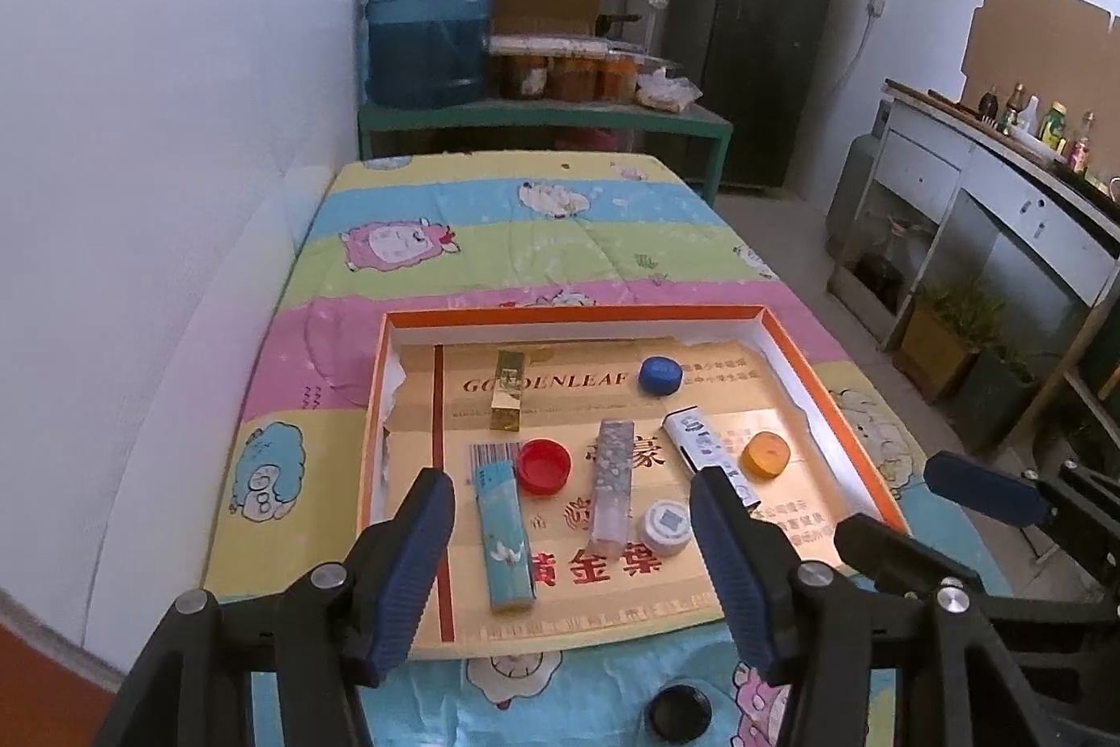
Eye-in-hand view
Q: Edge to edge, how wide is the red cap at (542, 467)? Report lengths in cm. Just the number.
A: 3.0
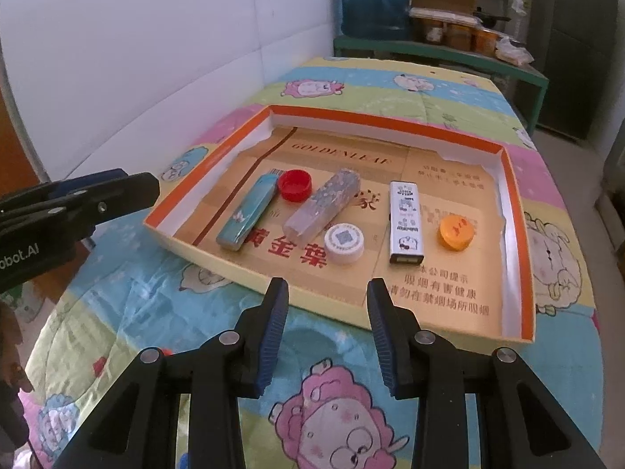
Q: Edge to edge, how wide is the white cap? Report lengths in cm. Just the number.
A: 2.9
